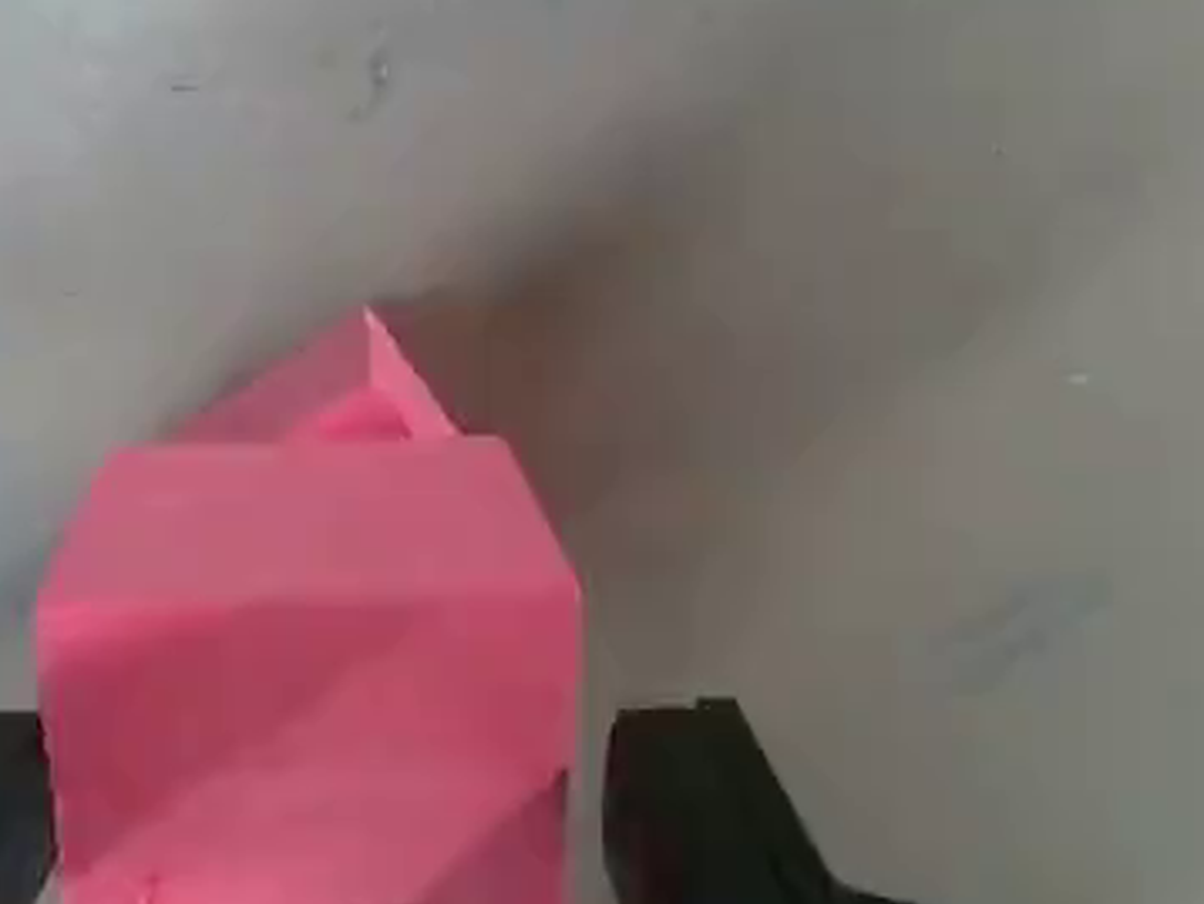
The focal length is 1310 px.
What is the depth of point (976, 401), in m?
0.27
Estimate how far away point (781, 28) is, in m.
0.25
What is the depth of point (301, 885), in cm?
14.5
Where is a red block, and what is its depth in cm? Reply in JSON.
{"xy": [304, 650], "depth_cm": 14.0}
